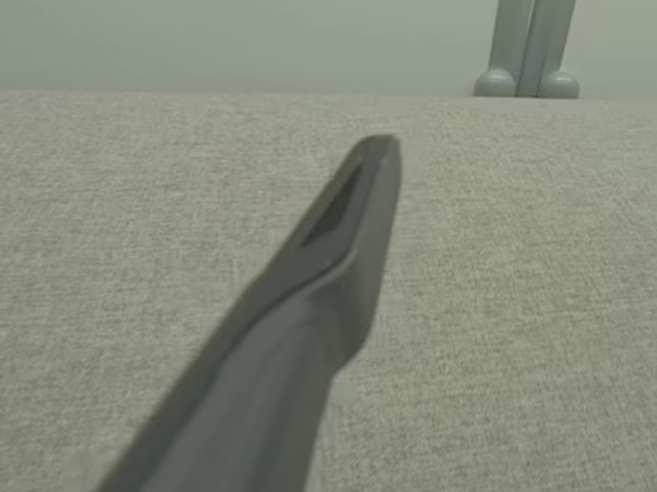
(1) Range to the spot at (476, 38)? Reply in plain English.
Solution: The spot at (476, 38) has a depth from the camera of 611 millimeters.
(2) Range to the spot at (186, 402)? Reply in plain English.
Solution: The spot at (186, 402) has a depth from the camera of 74 millimeters.
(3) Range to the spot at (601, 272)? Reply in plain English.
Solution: The spot at (601, 272) has a depth from the camera of 226 millimeters.
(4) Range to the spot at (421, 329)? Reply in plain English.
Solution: The spot at (421, 329) has a depth from the camera of 210 millimeters.
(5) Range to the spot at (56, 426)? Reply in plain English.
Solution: The spot at (56, 426) has a depth from the camera of 193 millimeters.
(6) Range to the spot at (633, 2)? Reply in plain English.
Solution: The spot at (633, 2) has a depth from the camera of 582 millimeters.
